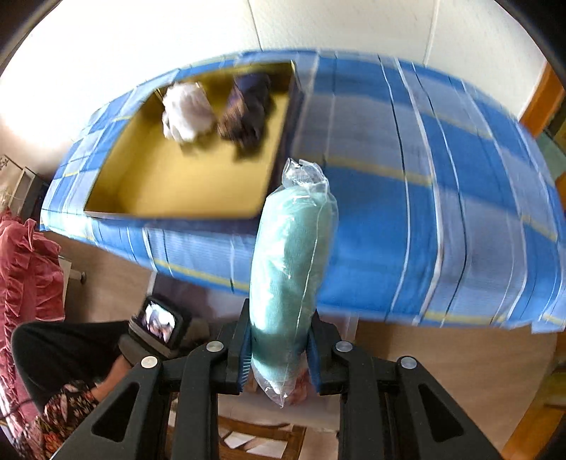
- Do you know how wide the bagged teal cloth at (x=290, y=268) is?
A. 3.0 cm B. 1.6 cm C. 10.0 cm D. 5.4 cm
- A
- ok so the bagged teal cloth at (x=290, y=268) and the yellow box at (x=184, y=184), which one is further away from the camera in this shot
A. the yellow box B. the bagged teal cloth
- A
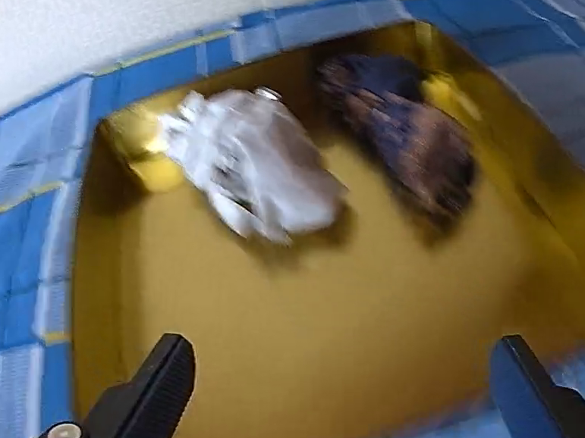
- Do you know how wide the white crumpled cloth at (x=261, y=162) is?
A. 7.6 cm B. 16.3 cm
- A
